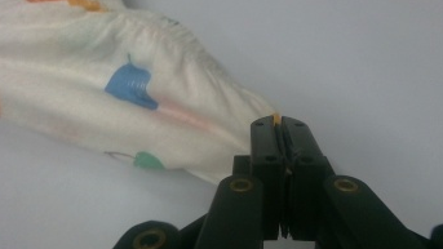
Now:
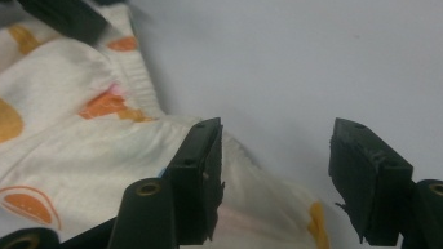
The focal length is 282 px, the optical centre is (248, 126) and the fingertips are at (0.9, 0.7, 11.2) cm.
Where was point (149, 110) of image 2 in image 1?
[108, 3]
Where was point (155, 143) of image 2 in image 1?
[105, 35]
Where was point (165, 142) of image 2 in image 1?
[118, 36]
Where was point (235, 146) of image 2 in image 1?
[197, 48]
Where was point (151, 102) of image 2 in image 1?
out of view
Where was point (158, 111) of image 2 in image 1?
[119, 5]
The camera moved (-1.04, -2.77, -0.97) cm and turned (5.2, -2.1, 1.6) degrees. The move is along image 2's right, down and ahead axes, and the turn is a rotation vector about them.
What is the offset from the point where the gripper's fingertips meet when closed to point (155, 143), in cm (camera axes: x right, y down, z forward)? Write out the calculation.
Same point in image 1: (105, 35)
Lens distortion: small
Corrected for the turn = (105, 35) rotated by (-5.2, 2.1, -1.6) degrees = (119, 68)
Parallax in y = 68 - 143 = -75 px
Pixels from centre = 68 - 126 = -58 px
Depth = (focal length * move down - pixels from centre * move ahead) / parallax = (282 * (-2.77) - (-58) * (-0.97)) / (-75) = (-781.14 - 56.26) / (-75) = -837.4 / (-75) = 11.2 cm
Right of the camera = (x - centre x) * depth / focal length = (155 - 248) * 11.2 / 282 = -3.7 cm
Down from the camera = (y - centre y) * depth / focal length = (143 - 126) * 11.2 / 282 = 0.7 cm
From the fingertips = (right, down, depth) - fingertips = (-3.7, 0.7, 11.2) - (0.9, 0.7, 11.2) = (-4.6, 0.0, 0.0) cm
Is that point where the fingertips would close? maybe
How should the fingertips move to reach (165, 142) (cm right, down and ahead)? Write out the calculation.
Same point in image 1: (118, 36)
Lens distortion: small
Corrected for the turn = (118, 36) rotated by (-5.2, 2.1, -1.6) degrees = (131, 68)
Parallax in y = 68 - 142 = -74 px
Pixels from centre = 68 - 126 = -58 px
Depth = (focal length * move down - pixels from centre * move ahead) / parallax = (282 * (-2.77) - (-58) * (-0.97)) / (-74) = (-781.14 - 56.26) / (-74) = -837.4 / (-74) = 11.3 cm
Right of the camera = (x - centre x) * depth / focal length = (165 - 248) * 11.3 / 282 = -3.3 cm
Down from the camera = (y - centre y) * depth / focal length = (142 - 126) * 11.3 / 282 = 0.6 cm
From the fingertips = (right, down, depth) - fingertips = (-3.3, 0.6, 11.3) - (0.9, 0.7, 11.2) = (-4.2, -0.1, 0.1) cm
Is that point where the fingertips would close? maybe
